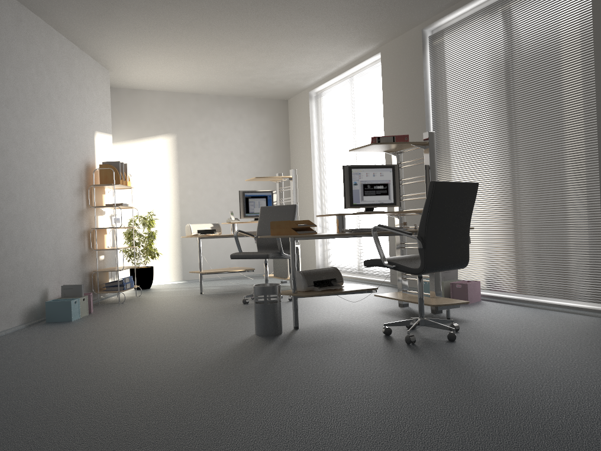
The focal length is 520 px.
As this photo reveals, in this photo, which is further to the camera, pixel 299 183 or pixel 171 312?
pixel 299 183

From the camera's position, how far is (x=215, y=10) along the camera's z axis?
524cm

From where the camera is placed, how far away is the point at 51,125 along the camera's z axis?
540cm

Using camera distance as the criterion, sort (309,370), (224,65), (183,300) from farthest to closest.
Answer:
(224,65), (183,300), (309,370)

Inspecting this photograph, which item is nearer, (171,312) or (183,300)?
(171,312)

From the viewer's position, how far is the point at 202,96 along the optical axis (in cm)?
842

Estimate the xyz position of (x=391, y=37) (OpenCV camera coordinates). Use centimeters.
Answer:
(109, -223, 623)

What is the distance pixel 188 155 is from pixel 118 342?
4868 millimetres

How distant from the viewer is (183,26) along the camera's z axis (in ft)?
18.5

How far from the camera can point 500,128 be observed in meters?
4.96

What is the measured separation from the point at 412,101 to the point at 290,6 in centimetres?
176

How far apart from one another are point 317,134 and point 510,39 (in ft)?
13.0

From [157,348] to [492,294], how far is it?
325 cm

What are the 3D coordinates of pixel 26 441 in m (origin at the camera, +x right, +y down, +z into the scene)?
(-1.08, 0.85, 2.06)

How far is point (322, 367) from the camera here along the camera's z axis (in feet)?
9.66

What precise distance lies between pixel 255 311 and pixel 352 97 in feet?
14.2

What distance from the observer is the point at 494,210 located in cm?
506

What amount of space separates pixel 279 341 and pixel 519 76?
3.22m

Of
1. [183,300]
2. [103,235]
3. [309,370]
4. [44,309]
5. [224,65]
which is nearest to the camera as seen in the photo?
[309,370]

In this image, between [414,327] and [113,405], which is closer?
[113,405]

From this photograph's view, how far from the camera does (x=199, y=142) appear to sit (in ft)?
27.5

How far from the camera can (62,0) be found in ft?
16.0

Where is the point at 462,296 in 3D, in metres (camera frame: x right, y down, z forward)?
(1.54, 0.68, 4.97)
